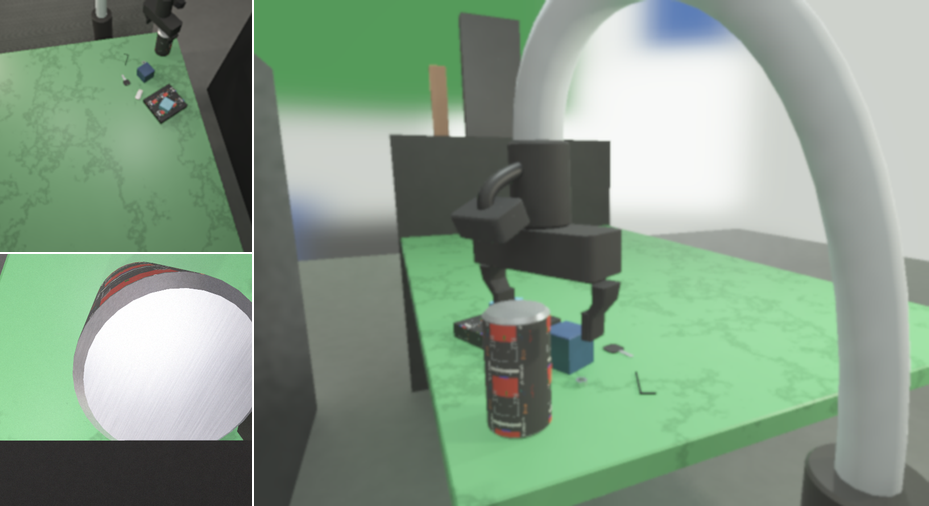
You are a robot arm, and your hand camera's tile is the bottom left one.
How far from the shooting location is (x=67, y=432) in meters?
0.24

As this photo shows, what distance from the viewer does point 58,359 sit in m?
0.21

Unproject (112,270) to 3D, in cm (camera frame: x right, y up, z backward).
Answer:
(-1.0, 7.5, -18.8)

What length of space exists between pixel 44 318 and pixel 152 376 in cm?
13.7

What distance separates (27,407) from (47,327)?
0.07 meters

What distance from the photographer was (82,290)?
192 mm

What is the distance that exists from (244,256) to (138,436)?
15.7 cm

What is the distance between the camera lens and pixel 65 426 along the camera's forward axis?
0.24m

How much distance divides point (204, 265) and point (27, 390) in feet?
0.54

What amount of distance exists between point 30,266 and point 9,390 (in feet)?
0.32

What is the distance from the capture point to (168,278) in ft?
0.26

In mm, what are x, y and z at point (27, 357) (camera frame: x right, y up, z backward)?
(-77, 18, -211)

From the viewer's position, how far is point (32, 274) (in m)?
0.19

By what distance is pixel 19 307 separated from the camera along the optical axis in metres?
0.20

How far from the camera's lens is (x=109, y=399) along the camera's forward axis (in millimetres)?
91

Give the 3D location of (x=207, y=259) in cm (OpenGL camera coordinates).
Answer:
(5.5, 8.1, -18.8)

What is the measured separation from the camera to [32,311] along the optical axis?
0.20 metres
